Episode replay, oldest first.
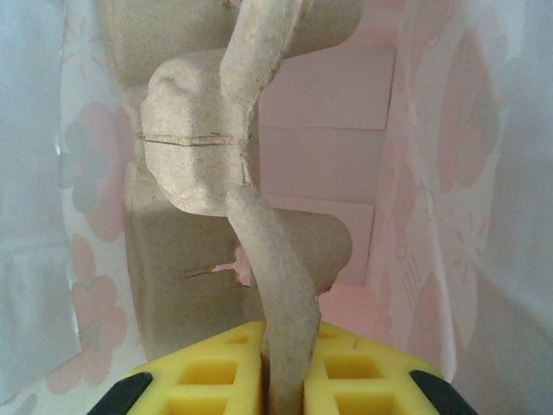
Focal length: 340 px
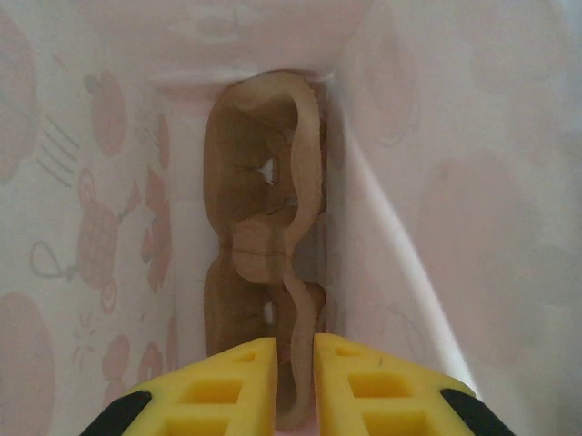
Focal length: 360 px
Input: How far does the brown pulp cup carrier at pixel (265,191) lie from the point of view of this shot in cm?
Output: 26.4 centimetres
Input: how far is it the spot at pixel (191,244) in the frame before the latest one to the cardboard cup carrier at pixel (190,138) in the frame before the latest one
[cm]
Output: 6.0 centimetres
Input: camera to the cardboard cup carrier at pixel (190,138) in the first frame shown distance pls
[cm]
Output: 7.6 centimetres
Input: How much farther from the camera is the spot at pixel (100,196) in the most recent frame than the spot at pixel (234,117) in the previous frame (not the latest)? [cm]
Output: 7.9 centimetres
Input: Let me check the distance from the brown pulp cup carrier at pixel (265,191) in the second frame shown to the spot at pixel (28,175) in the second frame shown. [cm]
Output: 16.6 centimetres
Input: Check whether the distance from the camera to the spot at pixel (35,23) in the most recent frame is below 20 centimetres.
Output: yes
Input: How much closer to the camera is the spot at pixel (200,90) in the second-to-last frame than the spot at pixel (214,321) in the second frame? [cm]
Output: 16.8 centimetres
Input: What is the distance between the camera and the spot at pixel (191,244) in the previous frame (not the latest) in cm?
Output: 12.7 centimetres
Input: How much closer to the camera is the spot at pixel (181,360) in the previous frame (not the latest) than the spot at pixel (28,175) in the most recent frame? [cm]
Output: 4.1 centimetres
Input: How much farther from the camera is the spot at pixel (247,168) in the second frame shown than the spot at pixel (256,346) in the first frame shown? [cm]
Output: 18.2 centimetres
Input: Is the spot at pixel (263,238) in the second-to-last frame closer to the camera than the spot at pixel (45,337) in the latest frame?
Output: yes
